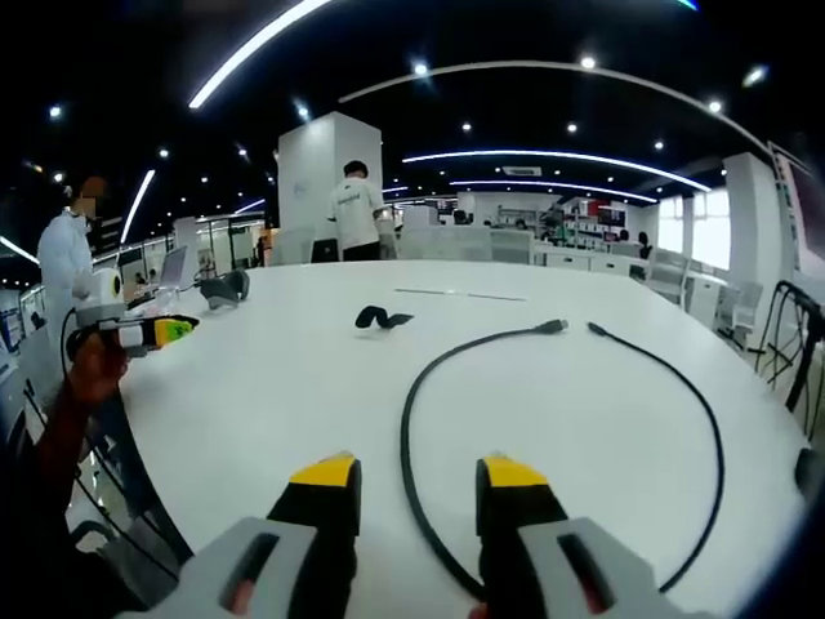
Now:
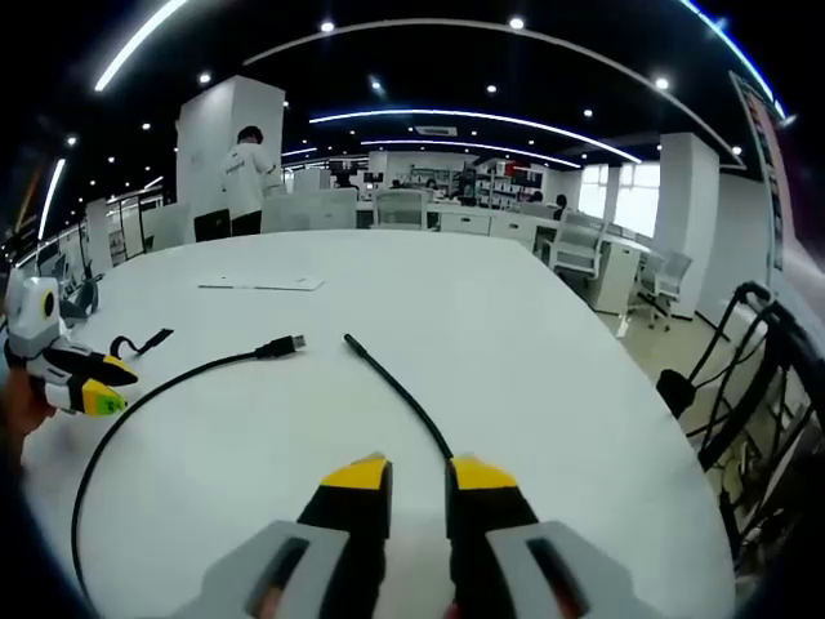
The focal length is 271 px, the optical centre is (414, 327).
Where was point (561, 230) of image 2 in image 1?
[651, 268]
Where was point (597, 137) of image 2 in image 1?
[668, 168]
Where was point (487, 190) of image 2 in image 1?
[573, 230]
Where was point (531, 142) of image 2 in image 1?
[610, 179]
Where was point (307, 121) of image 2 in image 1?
[400, 161]
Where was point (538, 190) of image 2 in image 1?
[623, 228]
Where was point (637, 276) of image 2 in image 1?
[717, 311]
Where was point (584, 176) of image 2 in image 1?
[661, 210]
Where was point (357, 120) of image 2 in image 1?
[447, 161]
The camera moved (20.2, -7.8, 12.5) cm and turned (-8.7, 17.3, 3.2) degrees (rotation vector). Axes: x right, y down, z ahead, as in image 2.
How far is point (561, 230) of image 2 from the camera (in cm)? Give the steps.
Same point in image 1: (651, 268)
Lens distortion: too large to triangulate
Depth by eye: about 186.3 cm
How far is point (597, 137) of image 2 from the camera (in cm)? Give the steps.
Same point in image 1: (668, 168)
Lens distortion: too large to triangulate
Depth by eye: about 325.3 cm
